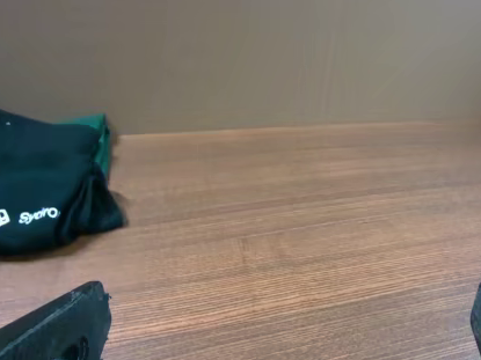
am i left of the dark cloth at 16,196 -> No.
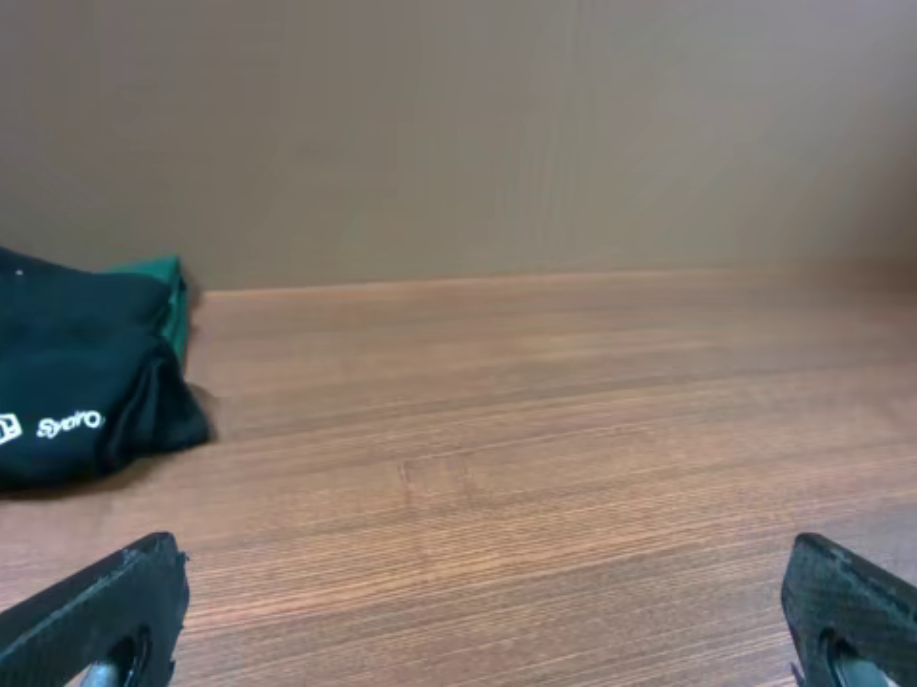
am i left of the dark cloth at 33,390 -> No.
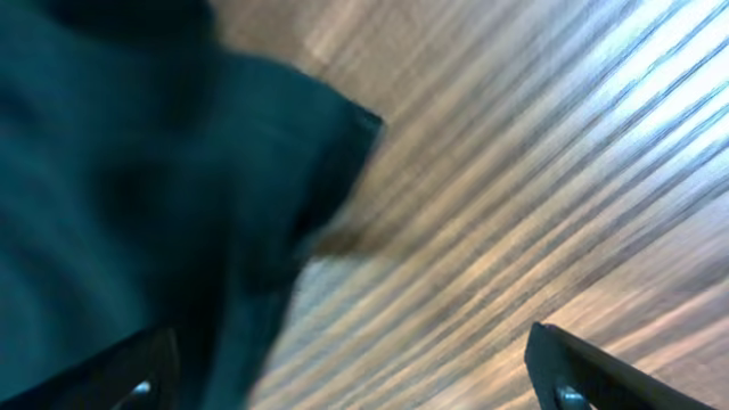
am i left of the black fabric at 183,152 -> No.
